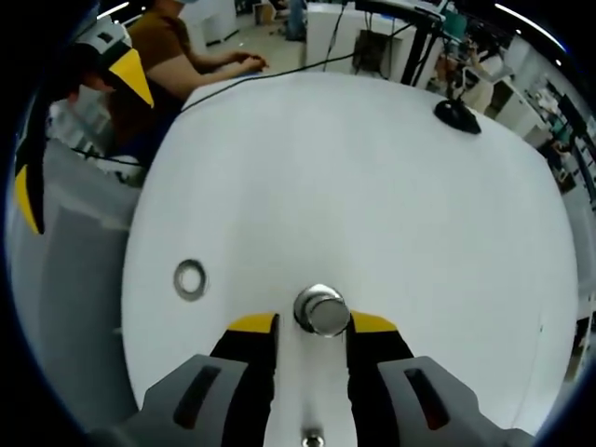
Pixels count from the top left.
Estimate the camera's range to pixel 453,234.

16.1 centimeters

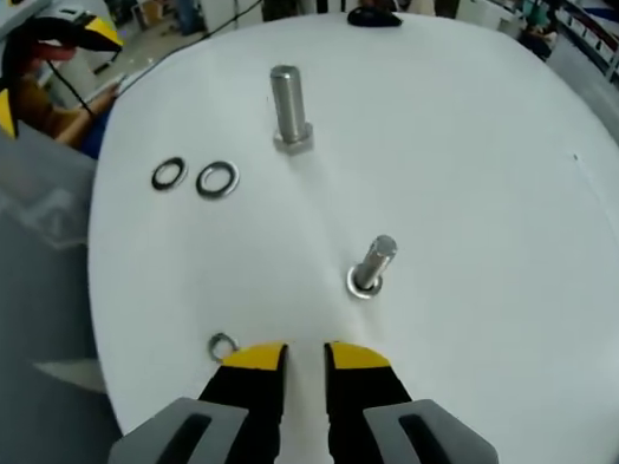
Estimate the camera's range to pixel 350,129.

19.7 centimeters

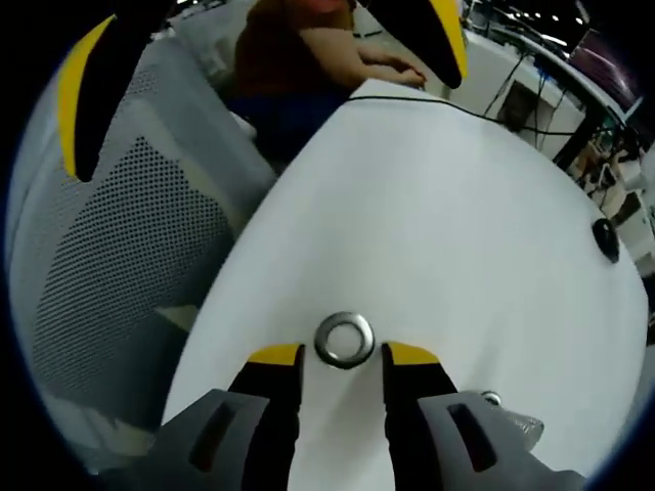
Estimate the camera's range to pixel 517,229.

14.9 centimeters

